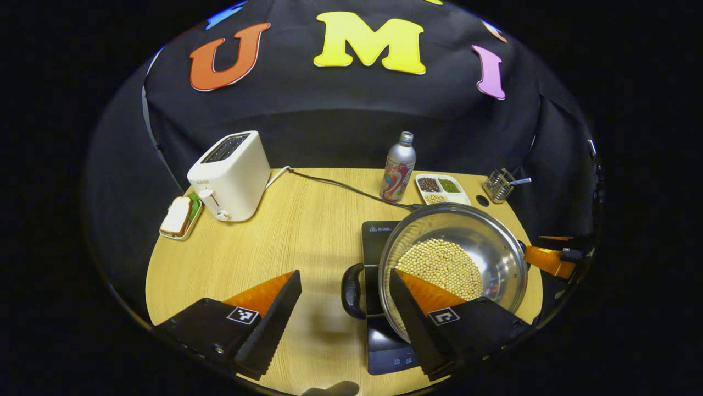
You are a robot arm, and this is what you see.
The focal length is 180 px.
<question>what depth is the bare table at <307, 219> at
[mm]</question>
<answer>314 millimetres</answer>
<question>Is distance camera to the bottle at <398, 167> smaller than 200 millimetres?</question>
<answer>no</answer>
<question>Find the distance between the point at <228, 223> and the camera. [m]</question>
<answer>0.291 metres</answer>
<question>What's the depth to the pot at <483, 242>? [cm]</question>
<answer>22.9 centimetres</answer>
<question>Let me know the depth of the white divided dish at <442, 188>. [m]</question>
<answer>0.375 metres</answer>
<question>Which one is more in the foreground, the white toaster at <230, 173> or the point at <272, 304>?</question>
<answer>the point at <272, 304></answer>
